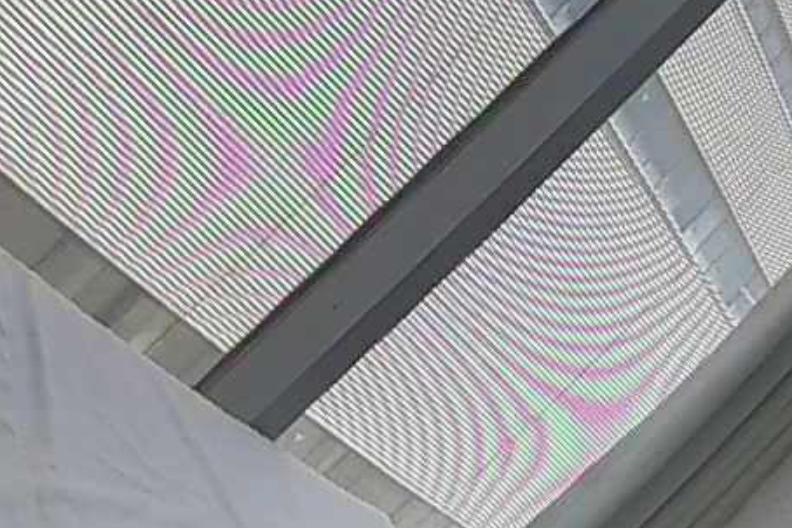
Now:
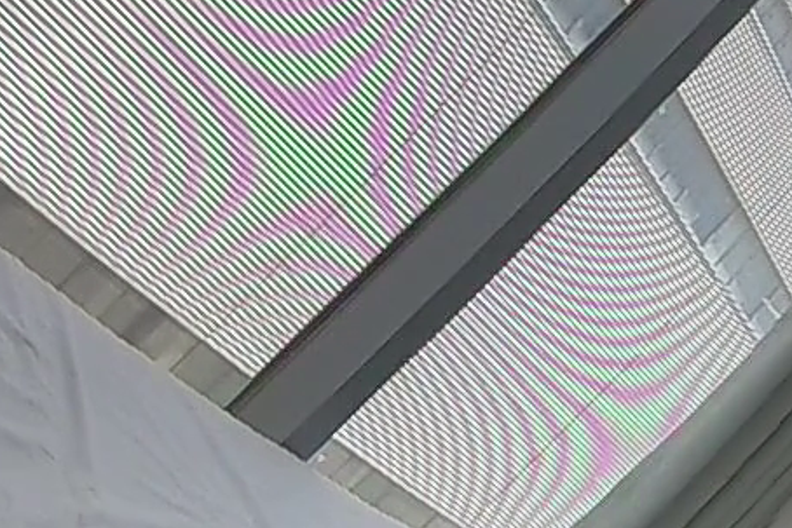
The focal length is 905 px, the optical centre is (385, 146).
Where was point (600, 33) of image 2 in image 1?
[582, 17]
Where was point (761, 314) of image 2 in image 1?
[738, 301]
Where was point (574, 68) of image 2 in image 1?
[555, 50]
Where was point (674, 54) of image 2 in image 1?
[653, 38]
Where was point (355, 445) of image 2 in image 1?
[328, 423]
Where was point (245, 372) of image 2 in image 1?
[217, 348]
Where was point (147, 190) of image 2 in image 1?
[122, 166]
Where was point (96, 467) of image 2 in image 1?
[61, 443]
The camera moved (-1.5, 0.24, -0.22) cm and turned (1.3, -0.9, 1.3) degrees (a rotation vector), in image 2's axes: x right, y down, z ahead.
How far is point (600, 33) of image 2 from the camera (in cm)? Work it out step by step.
Same point in image 1: (582, 17)
Lens distortion: small
Without the rotation = (582, 17) rotated by (-1.3, 0.9, -1.3) degrees = (594, 33)
Disparity in x = 594 − 600 = -6 px, too small to triangulate
Depth by eye ≈ 159.3 cm
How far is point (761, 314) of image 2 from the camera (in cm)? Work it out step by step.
Same point in image 1: (738, 301)
Lens distortion: too large to triangulate
Depth by eye ≈ 190.8 cm
